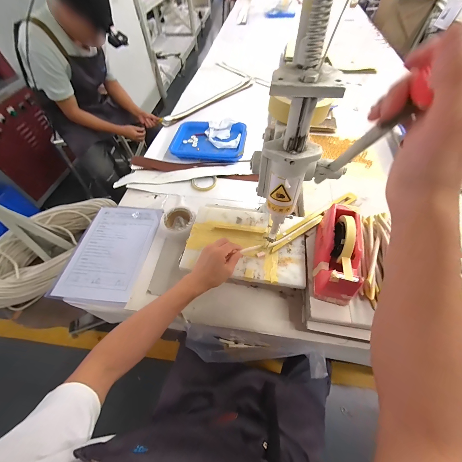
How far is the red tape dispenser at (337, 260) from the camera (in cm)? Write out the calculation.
Edges: (338, 203), (337, 304)
True size: about 21.9 cm
Apparent size = sqrt((338 - 337)^2 + (304 - 203)^2) = 101 px
Focal length: about 210 px
Distance from the camera = focal length * true size / apparent size = 210 * 21.9 / 101 = 45.5 cm
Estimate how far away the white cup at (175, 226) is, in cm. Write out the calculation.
Edges: (183, 206), (172, 239)
True size: about 10.3 cm
Apparent size = sqrt((183 - 172)^2 + (239 - 206)^2) = 35 px
Distance from the camera = focal length * true size / apparent size = 210 * 10.3 / 35 = 61.8 cm
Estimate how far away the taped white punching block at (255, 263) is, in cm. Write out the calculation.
Edges: (189, 235), (304, 255)
True size: about 30.1 cm
Apparent size = sqrt((304 - 189)^2 + (255 - 235)^2) = 117 px
Distance from the camera = focal length * true size / apparent size = 210 * 30.1 / 117 = 54.0 cm
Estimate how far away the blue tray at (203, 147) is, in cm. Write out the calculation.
Edges: (170, 142), (245, 144)
True size: about 30.2 cm
Apparent size = sqrt((245 - 170)^2 + (144 - 142)^2) = 75 px
Distance from the camera = focal length * true size / apparent size = 210 * 30.2 / 75 = 84.6 cm
